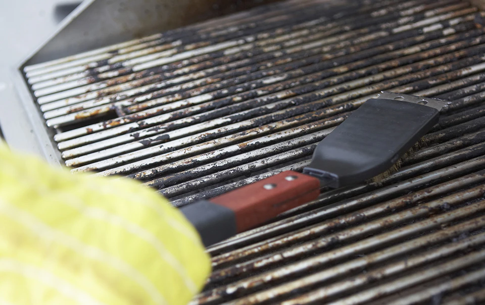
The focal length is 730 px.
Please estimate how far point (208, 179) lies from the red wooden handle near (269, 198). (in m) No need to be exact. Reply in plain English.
0.16 m or so.
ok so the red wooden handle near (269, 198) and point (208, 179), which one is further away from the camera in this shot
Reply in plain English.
Probably point (208, 179).
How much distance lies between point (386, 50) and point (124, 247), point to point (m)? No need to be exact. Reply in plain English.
roughly 0.58 m
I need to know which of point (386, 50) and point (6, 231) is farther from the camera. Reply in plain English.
Point (386, 50) is further away.
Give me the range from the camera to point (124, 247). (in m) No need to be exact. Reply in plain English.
Approximately 0.56 m.
